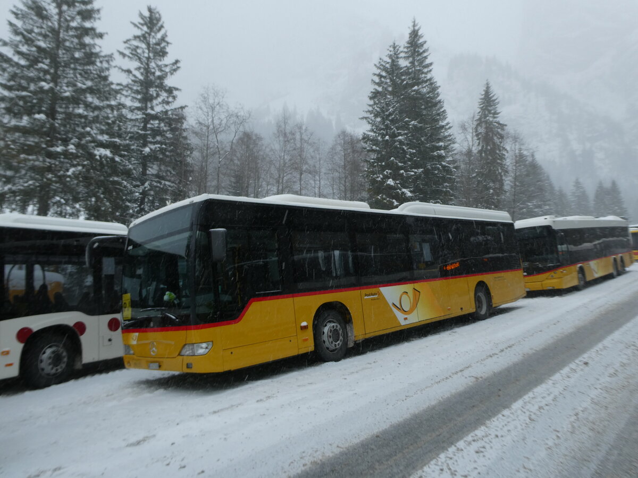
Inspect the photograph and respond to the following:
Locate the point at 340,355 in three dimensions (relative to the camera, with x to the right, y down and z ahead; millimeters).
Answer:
(406, 2200, 7871)

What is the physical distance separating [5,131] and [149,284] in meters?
15.8

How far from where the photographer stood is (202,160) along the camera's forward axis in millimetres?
30656

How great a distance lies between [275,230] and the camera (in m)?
7.28

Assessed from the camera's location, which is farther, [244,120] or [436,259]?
[244,120]

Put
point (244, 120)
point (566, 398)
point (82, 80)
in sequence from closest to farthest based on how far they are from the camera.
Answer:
point (566, 398), point (82, 80), point (244, 120)

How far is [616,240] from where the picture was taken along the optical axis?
24.4 metres

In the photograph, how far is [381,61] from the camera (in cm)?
2939

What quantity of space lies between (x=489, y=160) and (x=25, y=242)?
4029 centimetres

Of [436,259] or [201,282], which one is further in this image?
[436,259]

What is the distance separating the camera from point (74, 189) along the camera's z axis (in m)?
18.5

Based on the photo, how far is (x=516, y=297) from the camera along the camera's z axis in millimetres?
13703

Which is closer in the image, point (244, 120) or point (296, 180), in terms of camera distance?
point (244, 120)

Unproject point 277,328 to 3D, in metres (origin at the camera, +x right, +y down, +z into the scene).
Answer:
(-0.69, 1.48, 6.88)

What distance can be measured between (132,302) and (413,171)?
882 inches

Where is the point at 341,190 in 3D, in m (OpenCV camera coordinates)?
(2.25, -4.78, 41.50)

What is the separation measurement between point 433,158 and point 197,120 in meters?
16.4

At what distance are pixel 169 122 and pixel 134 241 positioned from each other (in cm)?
2078

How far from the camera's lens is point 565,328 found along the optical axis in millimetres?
9344

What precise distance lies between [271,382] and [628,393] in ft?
15.6

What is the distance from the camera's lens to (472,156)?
41906mm

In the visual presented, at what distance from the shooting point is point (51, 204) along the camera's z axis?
18.4 m

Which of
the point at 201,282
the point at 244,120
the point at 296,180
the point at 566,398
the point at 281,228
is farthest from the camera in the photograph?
the point at 296,180
